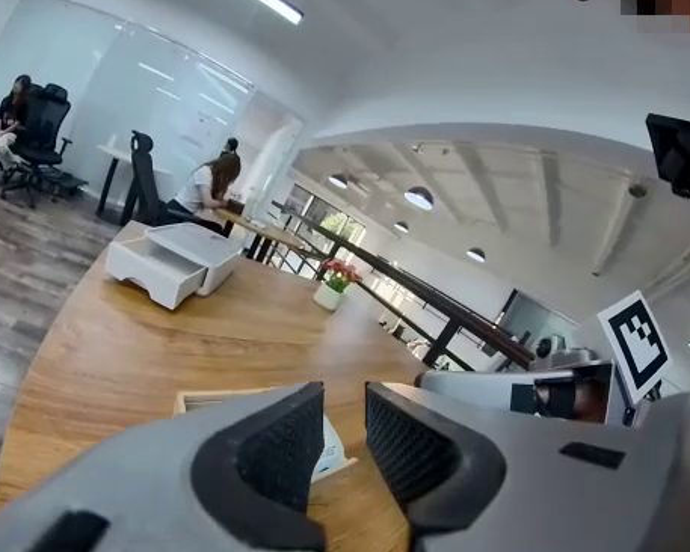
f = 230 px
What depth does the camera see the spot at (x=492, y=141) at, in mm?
1332mm

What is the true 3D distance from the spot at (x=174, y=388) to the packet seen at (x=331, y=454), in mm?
220mm

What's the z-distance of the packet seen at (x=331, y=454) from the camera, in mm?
203mm

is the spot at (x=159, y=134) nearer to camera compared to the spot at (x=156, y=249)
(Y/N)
N

